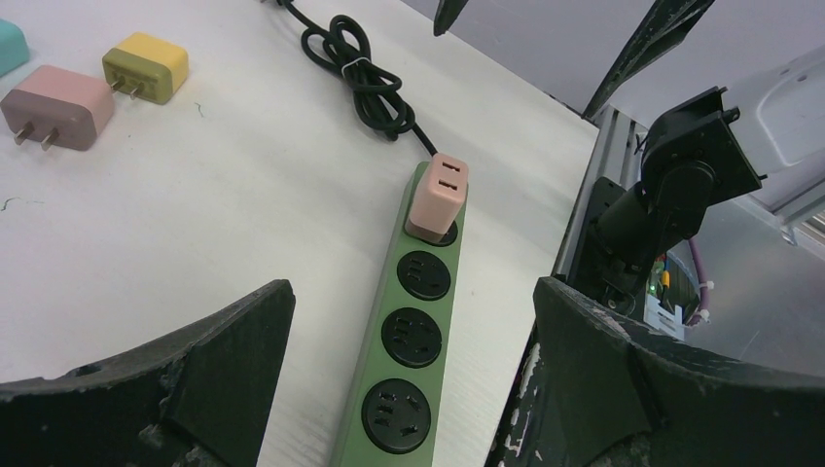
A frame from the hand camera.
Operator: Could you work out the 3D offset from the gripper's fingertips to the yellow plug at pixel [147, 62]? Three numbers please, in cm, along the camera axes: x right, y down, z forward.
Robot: (-19.3, -14.2, 14.9)
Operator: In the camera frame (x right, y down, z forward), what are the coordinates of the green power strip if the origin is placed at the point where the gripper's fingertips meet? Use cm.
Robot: (-1.2, 7.1, 6.3)
